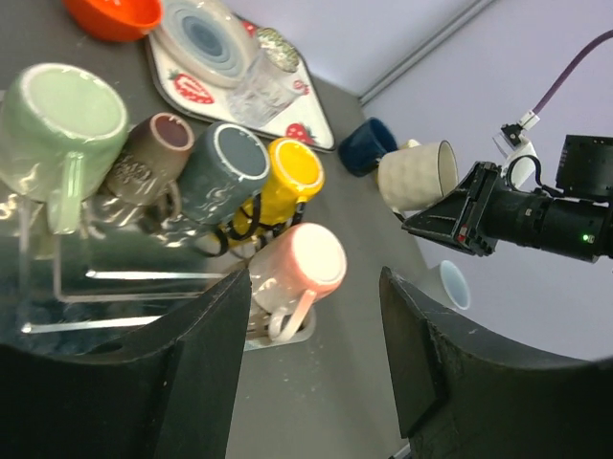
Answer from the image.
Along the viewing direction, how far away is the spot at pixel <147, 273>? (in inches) around 14.3 inches
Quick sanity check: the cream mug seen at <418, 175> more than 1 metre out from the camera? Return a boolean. false
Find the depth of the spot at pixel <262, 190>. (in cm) around 45.3 centimetres
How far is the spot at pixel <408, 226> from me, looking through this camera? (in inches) around 19.1 inches
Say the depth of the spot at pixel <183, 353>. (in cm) around 7.6 centimetres
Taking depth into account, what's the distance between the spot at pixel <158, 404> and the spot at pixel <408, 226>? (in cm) around 45.0 centimetres
